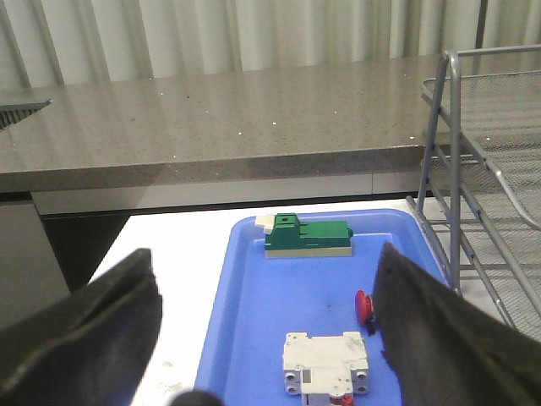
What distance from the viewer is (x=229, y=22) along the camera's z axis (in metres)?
1.200

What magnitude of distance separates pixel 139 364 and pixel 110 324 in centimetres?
2.0

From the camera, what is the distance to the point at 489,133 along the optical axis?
1.660ft

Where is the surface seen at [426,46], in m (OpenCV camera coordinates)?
(0.443, -0.392, 1.192)

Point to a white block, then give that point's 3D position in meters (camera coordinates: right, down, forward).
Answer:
(327, 362), at (0.051, 0.162, 0.378)

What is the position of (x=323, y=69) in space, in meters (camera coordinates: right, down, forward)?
(0.145, -0.318, 1.155)

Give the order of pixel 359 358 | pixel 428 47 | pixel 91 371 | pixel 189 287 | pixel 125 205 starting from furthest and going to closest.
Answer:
1. pixel 428 47
2. pixel 125 205
3. pixel 189 287
4. pixel 359 358
5. pixel 91 371

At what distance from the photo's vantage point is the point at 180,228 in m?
0.676

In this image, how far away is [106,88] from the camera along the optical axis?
120.7cm

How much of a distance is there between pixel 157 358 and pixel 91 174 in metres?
0.368

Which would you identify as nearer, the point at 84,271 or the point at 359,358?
the point at 359,358

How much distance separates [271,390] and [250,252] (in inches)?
8.71

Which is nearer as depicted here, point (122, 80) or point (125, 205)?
point (125, 205)

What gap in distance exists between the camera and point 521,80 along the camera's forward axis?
606mm

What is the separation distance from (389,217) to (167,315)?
1.075 ft

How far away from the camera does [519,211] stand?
1.118ft

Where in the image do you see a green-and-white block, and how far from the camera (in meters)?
[308,237], 0.561 meters

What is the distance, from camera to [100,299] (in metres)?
0.080

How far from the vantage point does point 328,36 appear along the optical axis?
1.210m
